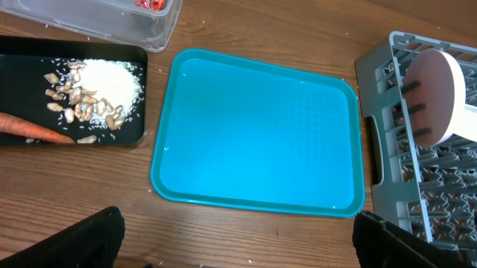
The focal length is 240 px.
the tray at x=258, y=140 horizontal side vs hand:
right
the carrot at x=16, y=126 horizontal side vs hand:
left
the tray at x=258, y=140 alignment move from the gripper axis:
4 centimetres right; 15 centimetres down
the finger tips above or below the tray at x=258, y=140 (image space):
below
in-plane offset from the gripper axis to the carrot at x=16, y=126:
34 centimetres left; 8 centimetres down
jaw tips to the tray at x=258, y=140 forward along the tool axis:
36 centimetres
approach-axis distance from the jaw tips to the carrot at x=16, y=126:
26 centimetres
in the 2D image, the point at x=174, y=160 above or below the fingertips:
above
